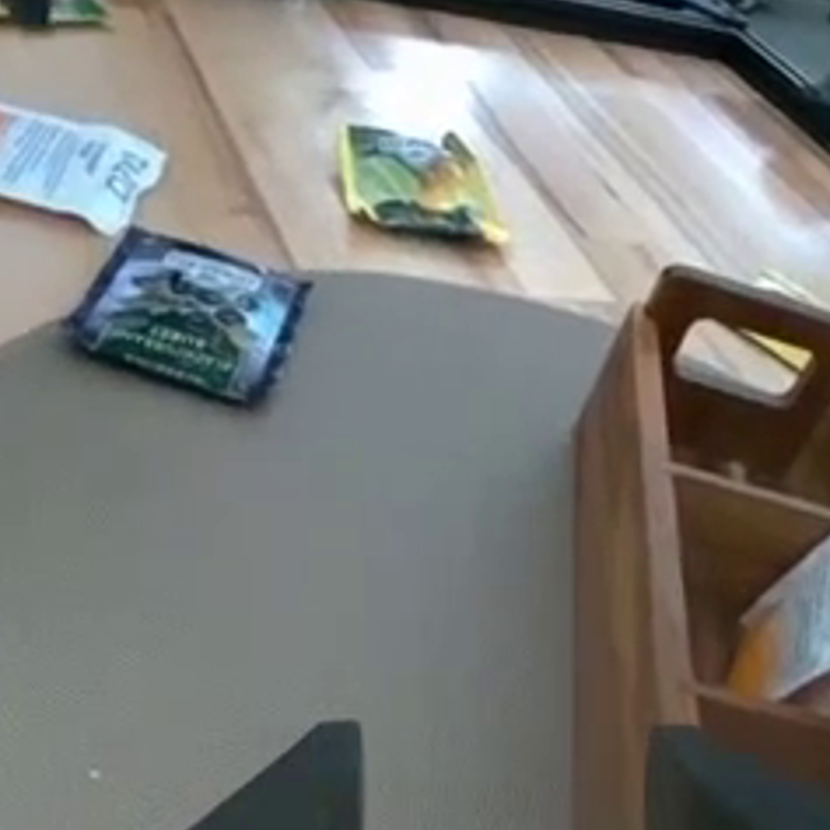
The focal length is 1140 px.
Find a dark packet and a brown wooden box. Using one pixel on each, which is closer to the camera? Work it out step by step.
Dark packet: at (190, 313), depth ≈ 35.7 cm
Brown wooden box: at (674, 467), depth ≈ 28.9 cm
Comparison: 28.9 < 35.7
Answer: brown wooden box
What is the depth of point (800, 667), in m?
0.246
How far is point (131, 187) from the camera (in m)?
0.412
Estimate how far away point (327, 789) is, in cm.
8.7
